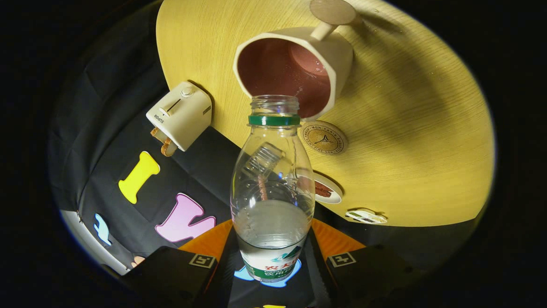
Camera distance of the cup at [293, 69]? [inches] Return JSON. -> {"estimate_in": 6.6}
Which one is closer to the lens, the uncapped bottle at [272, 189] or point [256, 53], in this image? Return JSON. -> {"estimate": "uncapped bottle at [272, 189]"}
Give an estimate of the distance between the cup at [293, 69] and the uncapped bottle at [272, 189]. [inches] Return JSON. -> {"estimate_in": 6.7}
